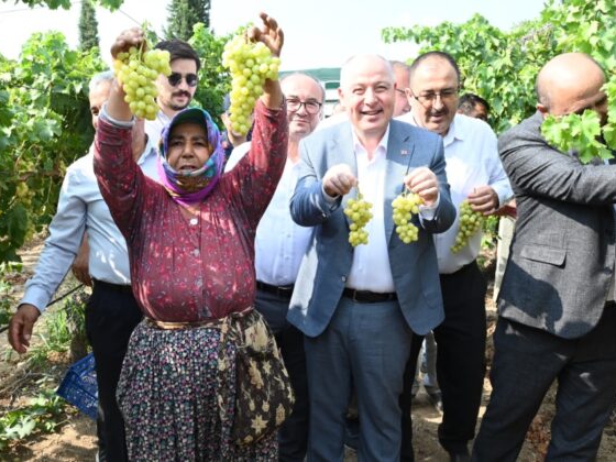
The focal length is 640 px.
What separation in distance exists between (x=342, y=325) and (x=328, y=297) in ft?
0.44

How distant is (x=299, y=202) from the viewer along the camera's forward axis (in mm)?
2599

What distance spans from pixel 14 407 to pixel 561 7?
16.9 feet

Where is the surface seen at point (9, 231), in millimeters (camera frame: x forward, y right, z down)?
(3794, -1718, 3)

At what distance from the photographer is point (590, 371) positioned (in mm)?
2607

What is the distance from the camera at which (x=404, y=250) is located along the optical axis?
2.68 m

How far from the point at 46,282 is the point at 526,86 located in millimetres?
5108

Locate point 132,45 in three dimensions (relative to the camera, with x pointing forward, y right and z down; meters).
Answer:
(1.82, -0.49, -0.52)

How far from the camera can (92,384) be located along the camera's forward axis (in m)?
3.64

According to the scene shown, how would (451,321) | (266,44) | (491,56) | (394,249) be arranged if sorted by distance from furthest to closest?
(491,56)
(451,321)
(394,249)
(266,44)

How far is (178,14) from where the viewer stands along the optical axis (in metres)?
43.2

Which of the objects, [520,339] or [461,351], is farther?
[461,351]

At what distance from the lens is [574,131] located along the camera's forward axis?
1993mm

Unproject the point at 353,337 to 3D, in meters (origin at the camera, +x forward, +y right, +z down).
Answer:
(2.71, 0.19, 0.45)

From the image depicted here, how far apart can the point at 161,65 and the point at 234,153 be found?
1515 millimetres

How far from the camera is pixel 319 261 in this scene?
2.78 metres

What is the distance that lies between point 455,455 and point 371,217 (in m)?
1.68

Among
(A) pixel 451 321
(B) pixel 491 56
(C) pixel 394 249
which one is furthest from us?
(B) pixel 491 56

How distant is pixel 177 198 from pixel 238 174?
0.76 ft

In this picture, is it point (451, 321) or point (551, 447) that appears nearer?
point (551, 447)

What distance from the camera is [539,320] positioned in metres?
2.58

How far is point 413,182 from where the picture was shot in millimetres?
2410

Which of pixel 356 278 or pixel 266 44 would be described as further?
pixel 356 278
